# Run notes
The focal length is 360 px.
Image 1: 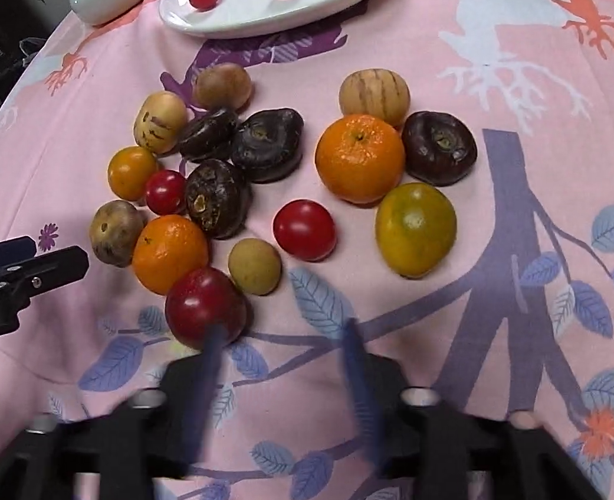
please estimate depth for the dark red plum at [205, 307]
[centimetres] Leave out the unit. 16.2
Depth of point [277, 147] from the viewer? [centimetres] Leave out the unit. 20.2
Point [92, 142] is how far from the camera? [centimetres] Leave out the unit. 28.3
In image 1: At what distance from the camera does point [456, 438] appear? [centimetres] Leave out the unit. 6.4
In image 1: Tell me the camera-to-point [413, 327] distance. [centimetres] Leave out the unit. 16.7
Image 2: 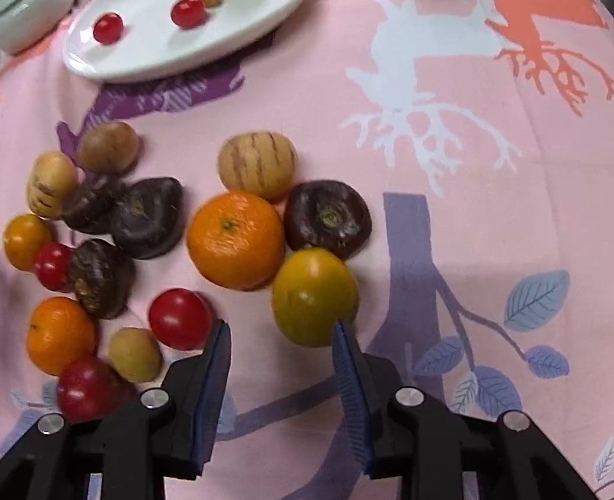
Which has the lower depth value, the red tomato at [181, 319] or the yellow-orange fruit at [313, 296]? yellow-orange fruit
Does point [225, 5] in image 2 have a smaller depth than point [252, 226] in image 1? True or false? false
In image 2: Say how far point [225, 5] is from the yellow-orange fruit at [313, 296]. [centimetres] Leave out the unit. 28.9
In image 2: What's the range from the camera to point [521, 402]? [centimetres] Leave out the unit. 14.5
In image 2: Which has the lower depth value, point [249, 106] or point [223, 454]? point [223, 454]
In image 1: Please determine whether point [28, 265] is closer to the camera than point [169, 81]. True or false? true
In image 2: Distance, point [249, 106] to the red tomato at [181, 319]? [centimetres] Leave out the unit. 14.5
